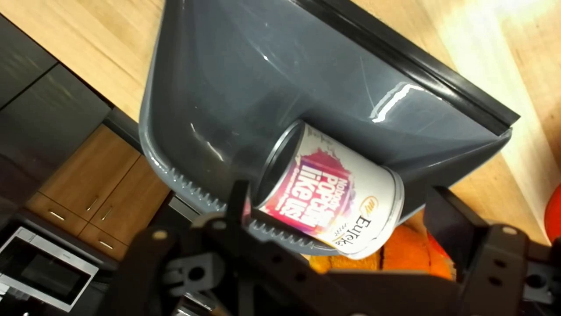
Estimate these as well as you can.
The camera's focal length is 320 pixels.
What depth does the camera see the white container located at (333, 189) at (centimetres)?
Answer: Around 22.2 centimetres.
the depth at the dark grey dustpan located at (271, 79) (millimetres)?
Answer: Somewhere near 247 millimetres.
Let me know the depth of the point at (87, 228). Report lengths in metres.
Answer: About 1.974 metres.
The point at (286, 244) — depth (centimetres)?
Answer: Roughly 29.4 centimetres from the viewpoint.
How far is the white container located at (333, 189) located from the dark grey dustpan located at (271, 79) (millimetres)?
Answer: roughly 97 millimetres
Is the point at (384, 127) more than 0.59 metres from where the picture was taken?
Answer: no
